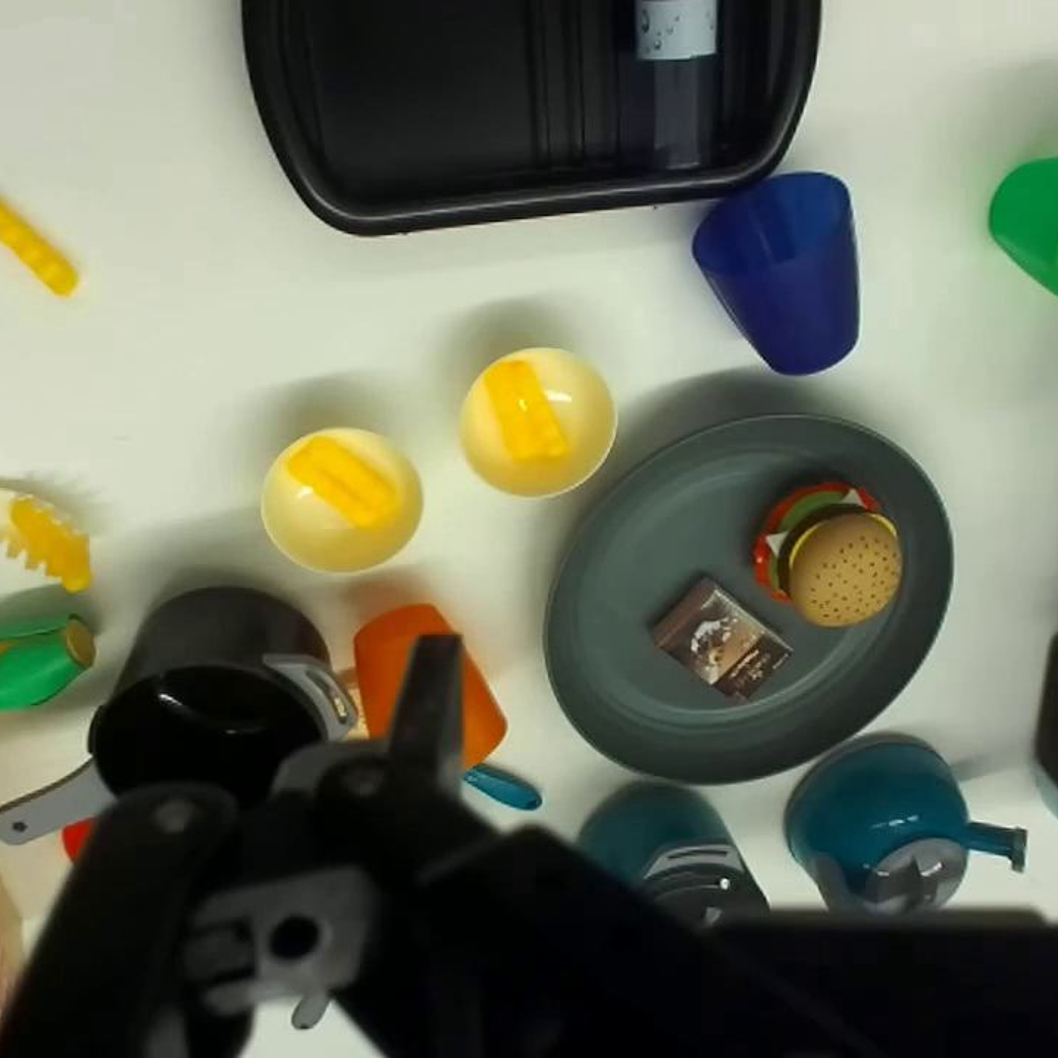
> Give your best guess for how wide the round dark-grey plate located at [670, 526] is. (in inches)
9.9 inches
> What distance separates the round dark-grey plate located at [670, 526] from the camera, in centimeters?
62.7 centimeters
